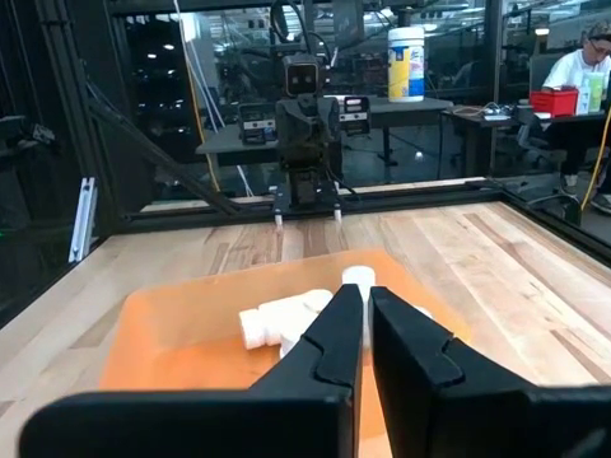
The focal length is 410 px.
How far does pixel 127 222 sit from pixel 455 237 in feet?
1.90

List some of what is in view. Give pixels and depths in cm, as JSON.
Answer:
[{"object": "table", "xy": [603, 118], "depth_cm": 261.4}]

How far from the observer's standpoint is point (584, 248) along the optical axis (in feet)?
1.74

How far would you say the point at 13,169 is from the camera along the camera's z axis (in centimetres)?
81.5

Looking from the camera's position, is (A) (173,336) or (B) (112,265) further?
(B) (112,265)

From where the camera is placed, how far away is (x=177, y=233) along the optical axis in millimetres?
750

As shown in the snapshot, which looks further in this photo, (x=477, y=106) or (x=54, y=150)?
(x=477, y=106)

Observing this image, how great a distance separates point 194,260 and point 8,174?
1.461 feet

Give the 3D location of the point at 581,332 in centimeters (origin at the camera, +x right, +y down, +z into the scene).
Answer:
(25.9, 9.8, 37.2)

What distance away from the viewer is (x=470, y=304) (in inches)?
17.31

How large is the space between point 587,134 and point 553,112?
0.42 metres

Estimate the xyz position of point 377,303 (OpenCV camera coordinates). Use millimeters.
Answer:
(16, 17, 93)

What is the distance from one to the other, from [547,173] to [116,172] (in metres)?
3.43

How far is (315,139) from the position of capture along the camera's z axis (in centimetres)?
57.8

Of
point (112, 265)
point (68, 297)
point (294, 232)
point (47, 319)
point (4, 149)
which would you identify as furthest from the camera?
point (4, 149)

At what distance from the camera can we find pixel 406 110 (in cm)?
131.5

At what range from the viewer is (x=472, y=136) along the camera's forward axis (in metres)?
3.00

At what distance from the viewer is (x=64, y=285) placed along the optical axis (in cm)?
58.5
